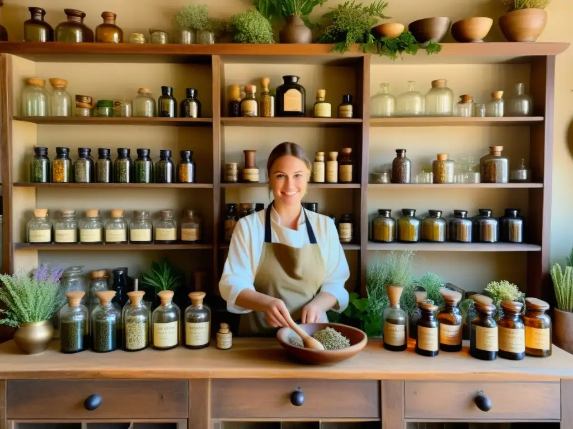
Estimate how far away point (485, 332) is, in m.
1.545
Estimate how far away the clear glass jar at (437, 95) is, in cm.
207.2
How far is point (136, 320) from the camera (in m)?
1.611
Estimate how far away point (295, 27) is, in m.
1.981
